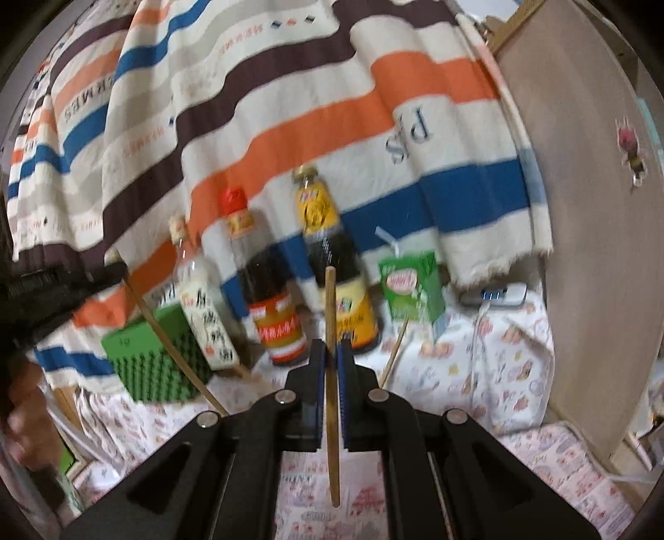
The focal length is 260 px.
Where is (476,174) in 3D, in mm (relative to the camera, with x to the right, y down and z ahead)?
(142, -103, 202)

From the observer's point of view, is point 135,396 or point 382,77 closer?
point 382,77

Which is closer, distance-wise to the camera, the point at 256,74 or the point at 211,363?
the point at 256,74

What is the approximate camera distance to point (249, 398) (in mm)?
325

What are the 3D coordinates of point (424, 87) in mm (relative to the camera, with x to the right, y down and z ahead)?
(94, -192, 187)

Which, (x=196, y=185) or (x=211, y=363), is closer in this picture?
(x=196, y=185)

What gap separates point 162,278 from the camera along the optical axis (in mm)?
411

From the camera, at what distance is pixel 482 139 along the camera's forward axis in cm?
21.9

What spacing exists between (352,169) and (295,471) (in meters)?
0.436

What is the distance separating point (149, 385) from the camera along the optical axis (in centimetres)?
31.0

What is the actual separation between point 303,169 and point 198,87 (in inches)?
9.94

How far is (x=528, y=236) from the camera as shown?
23.5cm

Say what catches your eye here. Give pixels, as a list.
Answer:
- board [589,208]

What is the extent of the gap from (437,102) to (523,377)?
15.79 inches

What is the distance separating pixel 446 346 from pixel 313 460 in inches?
10.21

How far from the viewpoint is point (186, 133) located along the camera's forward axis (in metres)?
0.292

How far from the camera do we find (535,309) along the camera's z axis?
10.32 inches

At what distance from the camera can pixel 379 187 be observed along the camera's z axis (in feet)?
1.019
